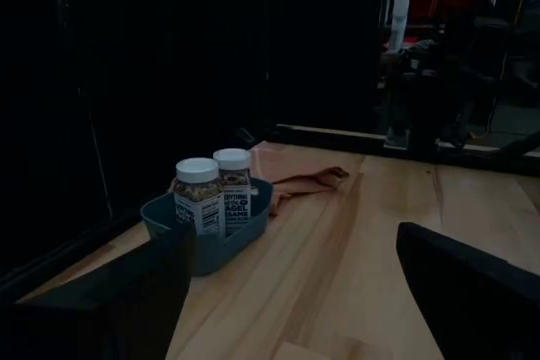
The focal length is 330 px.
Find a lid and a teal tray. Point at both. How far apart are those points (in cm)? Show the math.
Lid: at (196, 169), depth ≈ 33.9 cm
Teal tray: at (216, 250), depth ≈ 34.5 cm
Gap across the image ≈ 8.8 cm
Depth gap = 34.5 - 33.9 = 0.6 cm
Distance = √(gap across the image² + depth gap²) = √(8.8² + 0.6²) = 8.8 cm
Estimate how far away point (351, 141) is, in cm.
78.2
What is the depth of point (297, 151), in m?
0.765
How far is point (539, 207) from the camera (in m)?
0.496
